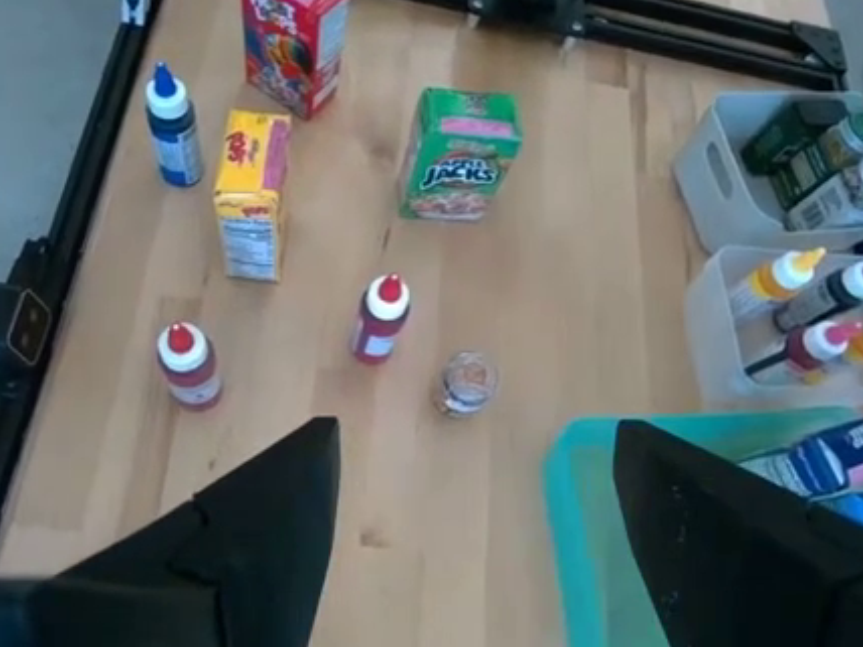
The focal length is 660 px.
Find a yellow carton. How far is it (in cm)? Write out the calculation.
Location: (253, 158)
Edges: (214, 193), (280, 197)
Size in the image = sqrt((280 - 214)**2 + (197 - 193)**2) = 66 px
True size ~ 4.1 cm
Distance = focal length * true size / size in the image = 660 * 4.1 / 66 = 41.0 cm
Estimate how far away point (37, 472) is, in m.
0.444
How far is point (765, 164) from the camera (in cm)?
65.9
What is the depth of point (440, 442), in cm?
50.6
